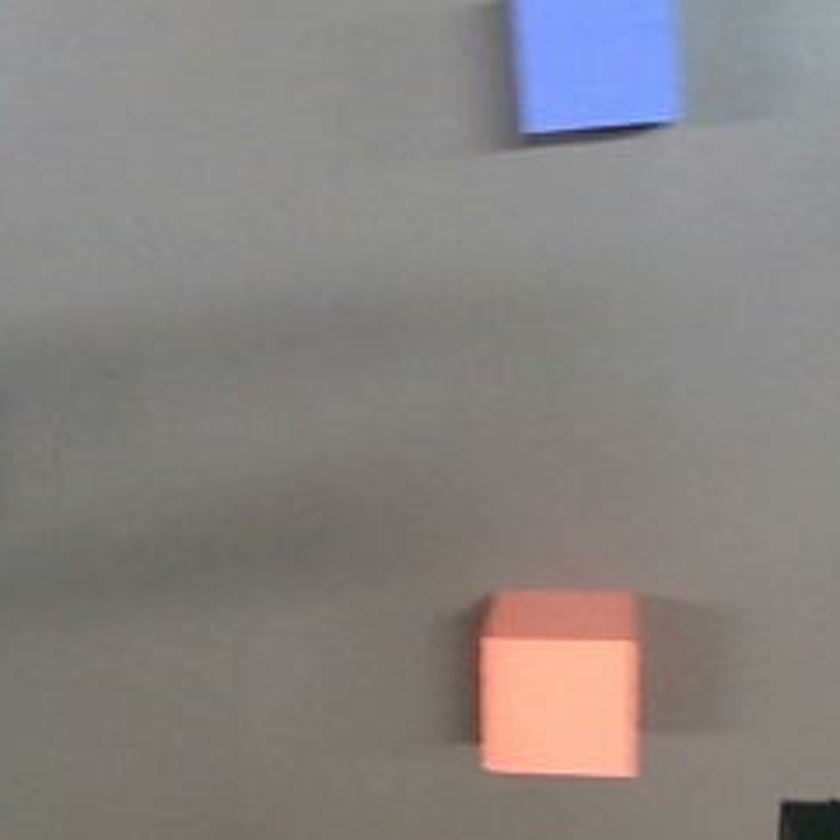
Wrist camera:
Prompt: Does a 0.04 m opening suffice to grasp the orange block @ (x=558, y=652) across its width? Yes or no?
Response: No

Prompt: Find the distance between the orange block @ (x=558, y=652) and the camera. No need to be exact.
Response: I'd say 0.56 m.

